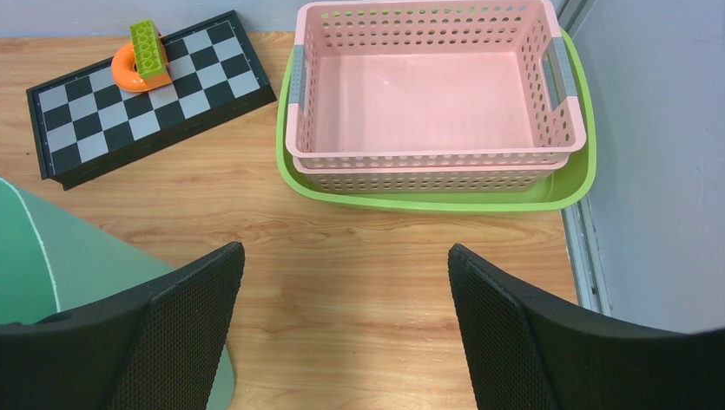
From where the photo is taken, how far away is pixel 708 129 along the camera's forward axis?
1.063 feet

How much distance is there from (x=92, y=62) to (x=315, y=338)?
21.93 inches

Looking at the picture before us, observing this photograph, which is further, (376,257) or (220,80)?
(220,80)

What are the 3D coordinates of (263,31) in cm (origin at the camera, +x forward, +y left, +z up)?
(58.9, 15.8, 27.7)

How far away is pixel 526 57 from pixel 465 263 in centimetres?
44.1

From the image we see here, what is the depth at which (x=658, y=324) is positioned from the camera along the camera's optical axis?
37.9 centimetres

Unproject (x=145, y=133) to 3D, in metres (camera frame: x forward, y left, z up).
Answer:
(0.488, 0.287, 0.095)

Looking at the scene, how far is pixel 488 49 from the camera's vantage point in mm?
503

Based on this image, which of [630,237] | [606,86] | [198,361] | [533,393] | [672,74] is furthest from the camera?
[606,86]

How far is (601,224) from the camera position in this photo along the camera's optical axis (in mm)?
467

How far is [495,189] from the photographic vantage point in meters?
0.459

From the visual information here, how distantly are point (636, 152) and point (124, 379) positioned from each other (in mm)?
494

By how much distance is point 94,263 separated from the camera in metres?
0.220

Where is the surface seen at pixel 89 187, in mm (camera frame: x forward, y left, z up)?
(504, 374, 24)

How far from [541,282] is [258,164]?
38.5 cm

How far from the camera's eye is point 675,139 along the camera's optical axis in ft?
1.179

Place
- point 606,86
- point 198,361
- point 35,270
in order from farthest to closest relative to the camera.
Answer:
point 606,86
point 35,270
point 198,361

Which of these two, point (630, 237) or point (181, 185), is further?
point (181, 185)

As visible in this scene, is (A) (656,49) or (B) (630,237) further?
(B) (630,237)

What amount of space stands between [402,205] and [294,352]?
0.204 metres

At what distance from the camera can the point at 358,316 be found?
42.9cm

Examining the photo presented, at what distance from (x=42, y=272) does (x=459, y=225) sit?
43.5 centimetres

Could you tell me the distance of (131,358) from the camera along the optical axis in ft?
0.253
